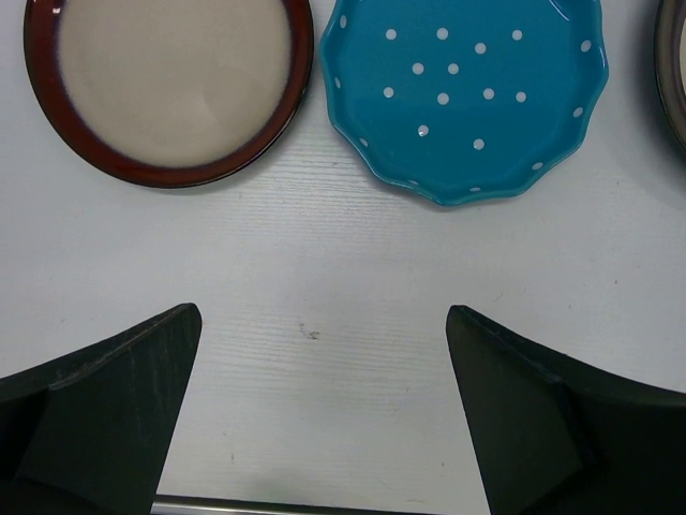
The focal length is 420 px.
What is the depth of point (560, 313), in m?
0.32
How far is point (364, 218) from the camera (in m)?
0.31
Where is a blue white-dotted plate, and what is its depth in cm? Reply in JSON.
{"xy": [461, 99], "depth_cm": 29.9}
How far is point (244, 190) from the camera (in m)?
0.31
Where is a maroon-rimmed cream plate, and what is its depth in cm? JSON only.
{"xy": [41, 20], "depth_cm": 29.1}
